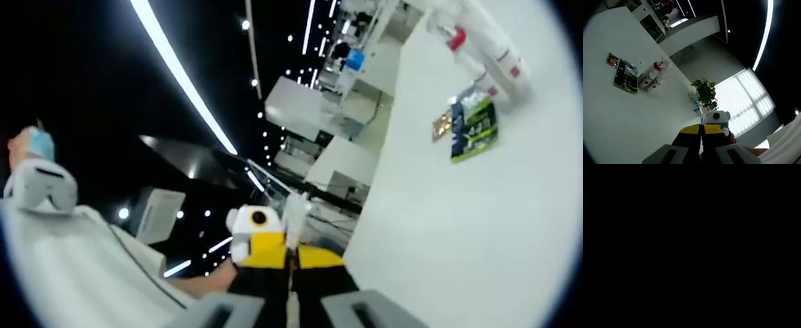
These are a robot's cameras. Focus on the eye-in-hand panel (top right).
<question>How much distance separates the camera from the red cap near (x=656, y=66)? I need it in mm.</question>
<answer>Close to 331 mm.</answer>
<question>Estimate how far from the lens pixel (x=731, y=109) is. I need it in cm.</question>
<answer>211.5 cm, roughly.</answer>
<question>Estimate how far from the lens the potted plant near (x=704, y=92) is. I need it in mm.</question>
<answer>Roughly 1049 mm from the viewpoint.</answer>
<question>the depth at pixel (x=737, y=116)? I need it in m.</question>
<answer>I'd estimate 1.957 m.</answer>
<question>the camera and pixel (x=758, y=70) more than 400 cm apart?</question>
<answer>No</answer>
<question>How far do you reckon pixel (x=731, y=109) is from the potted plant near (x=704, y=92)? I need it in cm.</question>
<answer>It's about 155.8 cm.</answer>
